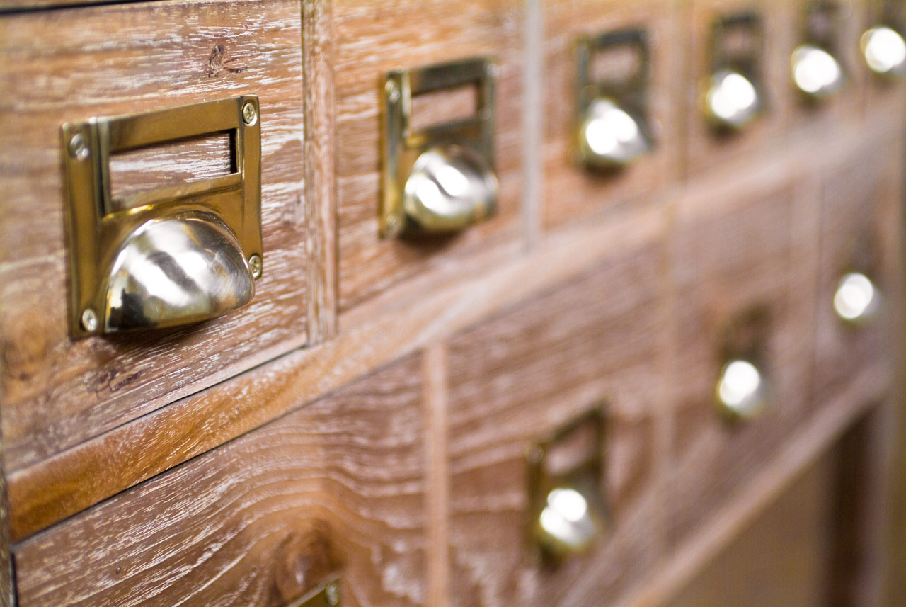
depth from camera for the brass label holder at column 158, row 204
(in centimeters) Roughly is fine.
I'd say 53 cm.
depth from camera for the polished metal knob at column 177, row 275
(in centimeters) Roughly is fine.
I'd say 51 cm.
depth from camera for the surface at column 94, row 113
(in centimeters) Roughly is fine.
I'd say 50 cm.
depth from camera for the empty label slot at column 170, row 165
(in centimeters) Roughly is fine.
I'd say 53 cm.
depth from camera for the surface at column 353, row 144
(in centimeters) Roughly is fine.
I'd say 63 cm.
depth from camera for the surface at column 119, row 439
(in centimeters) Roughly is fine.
I'd say 53 cm.
